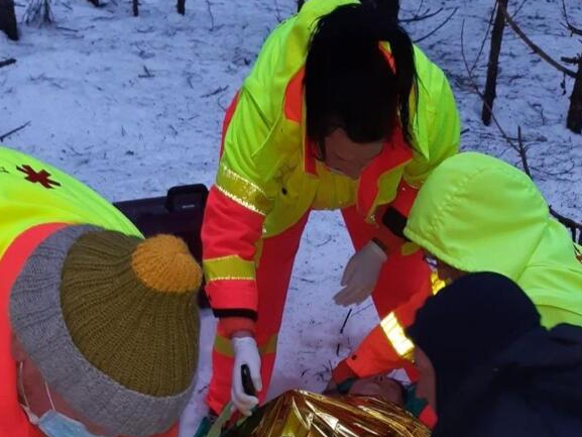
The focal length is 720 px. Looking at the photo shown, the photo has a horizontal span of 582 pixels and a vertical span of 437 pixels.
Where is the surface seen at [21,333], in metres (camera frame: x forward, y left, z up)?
(1.14, 0.42, -0.18)

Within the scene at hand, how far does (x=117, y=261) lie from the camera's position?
1.12 m

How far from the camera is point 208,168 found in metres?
4.18

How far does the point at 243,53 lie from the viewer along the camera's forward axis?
20.0ft

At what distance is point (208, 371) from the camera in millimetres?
2654

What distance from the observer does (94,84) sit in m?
5.15

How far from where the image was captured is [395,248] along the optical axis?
91.6 inches

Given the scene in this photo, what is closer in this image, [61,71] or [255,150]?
[255,150]

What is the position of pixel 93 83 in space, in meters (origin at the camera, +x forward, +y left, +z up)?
(5.17, 1.39, 0.95)

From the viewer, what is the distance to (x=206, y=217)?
1.96m

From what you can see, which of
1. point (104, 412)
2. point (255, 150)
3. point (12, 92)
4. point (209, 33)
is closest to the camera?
point (104, 412)

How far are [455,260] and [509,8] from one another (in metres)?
6.77

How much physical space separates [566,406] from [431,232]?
0.69m

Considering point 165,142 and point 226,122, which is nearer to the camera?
point 226,122

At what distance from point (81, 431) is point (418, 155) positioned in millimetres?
1102

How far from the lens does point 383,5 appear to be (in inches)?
196

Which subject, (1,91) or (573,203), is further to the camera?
(1,91)

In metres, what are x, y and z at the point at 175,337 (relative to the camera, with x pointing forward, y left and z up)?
(1.13, 0.18, -0.18)

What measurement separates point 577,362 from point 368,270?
3.73 ft

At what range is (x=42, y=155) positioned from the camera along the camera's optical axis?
167 inches

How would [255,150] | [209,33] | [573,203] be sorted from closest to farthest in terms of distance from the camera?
[255,150]
[573,203]
[209,33]

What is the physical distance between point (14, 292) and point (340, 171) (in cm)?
93

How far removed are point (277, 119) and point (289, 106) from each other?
5 cm
